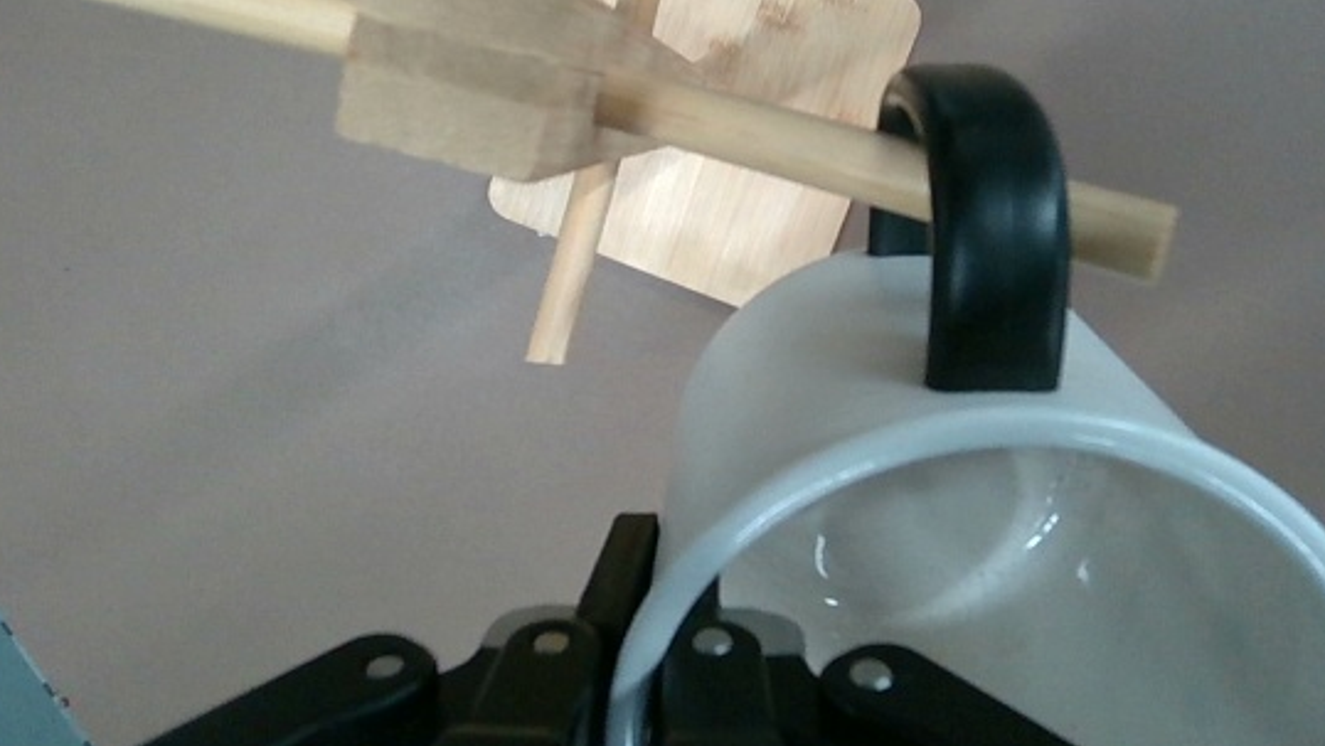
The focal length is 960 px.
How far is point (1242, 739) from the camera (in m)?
0.138
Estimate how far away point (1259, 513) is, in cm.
11.0
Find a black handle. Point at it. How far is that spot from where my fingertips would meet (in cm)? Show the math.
Where the fingertips would meet: pixel (659, 602), depth: about 16.4 cm
Black handle: pixel (993, 237), depth: about 10.9 cm
Ahead = object depth - fingertip depth = 10.9 - 16.4 = -5.5 cm
Right of the fingertips: about 4.2 cm
Down from the fingertips: about -6.3 cm
Total distance = sqrt(ahead^2 + right^2 + down^2) = sqrt((-5.5)^2 + 4.2^2 + (-6.3)^2) = 9.4 cm
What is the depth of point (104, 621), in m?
0.504
